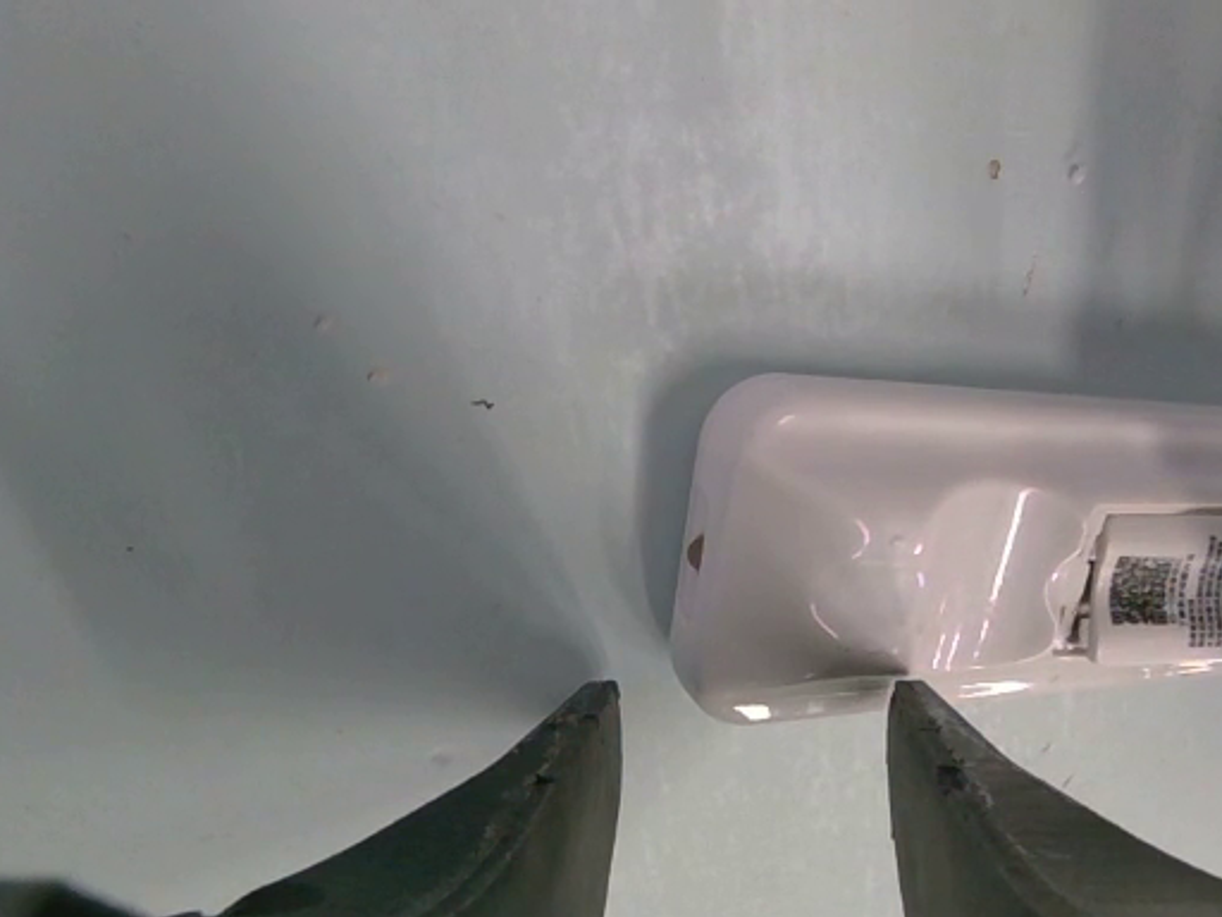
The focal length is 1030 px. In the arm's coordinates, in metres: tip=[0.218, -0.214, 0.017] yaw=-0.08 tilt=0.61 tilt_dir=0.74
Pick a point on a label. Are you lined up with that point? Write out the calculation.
Label: at (1216, 586)
Going straight down, the gripper lands at: (753, 705)
Offset right in the image ≈ 0.074 m
Offset up in the image ≈ 0.010 m
Image right, in the arm's axes = (cos(yaw), sin(yaw)) = (cos(-0.08), sin(-0.08)) = (0.997, -0.080)
Image up, in the arm's axes = (-sin(yaw), cos(yaw)) = (0.080, 0.997)
Move = offset right × image right + offset up × image up = 0.074 × (0.997, -0.080) + 0.010 × (0.080, 0.997) = (0.075, 0.004) m
Goal = tip + move = (0.218, -0.214) + (0.075, 0.004) = (0.293, -0.210) m
Length of the move = √(0.075² + 0.004²) = 0.075 m
Lined up (within 0.02 m)? 0.075 ≥ 0.02, so no
